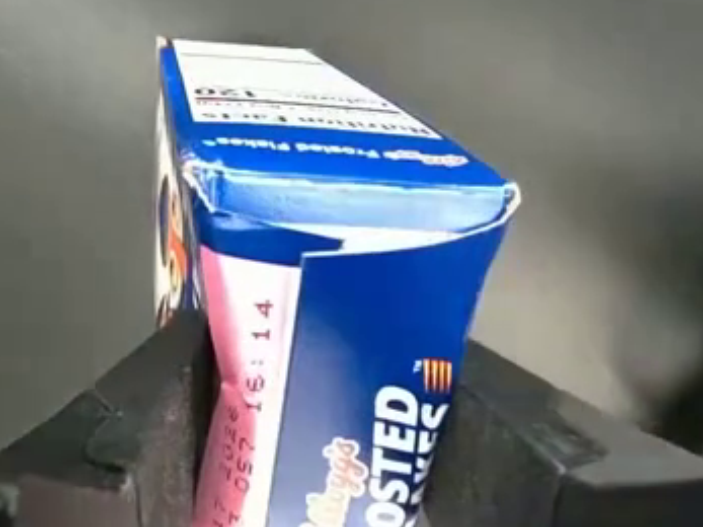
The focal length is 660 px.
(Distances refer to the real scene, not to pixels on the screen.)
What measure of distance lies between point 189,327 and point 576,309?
0.217 m

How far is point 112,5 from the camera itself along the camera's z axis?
0.236m

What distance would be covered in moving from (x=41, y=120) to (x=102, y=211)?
4.3 centimetres

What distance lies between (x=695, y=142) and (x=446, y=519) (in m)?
0.224

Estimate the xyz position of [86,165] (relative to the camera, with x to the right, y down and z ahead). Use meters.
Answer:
(-0.106, -0.039, 0.251)

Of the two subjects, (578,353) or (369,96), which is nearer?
(369,96)

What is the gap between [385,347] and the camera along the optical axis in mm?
80

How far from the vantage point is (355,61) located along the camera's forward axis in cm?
24.9

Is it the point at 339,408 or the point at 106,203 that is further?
the point at 106,203

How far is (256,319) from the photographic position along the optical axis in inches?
3.06

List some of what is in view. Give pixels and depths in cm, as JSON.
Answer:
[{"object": "blue cereal box", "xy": [317, 294], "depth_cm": 7.6}]

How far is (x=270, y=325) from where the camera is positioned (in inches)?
3.05

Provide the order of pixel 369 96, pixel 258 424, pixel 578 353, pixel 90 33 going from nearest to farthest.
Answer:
pixel 258 424 → pixel 369 96 → pixel 90 33 → pixel 578 353

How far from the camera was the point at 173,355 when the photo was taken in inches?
3.32

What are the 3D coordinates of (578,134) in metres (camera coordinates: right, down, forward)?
(0.084, -0.049, 0.261)

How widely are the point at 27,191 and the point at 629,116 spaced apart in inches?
9.24

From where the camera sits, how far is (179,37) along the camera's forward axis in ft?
0.792

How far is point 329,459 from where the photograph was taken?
83mm
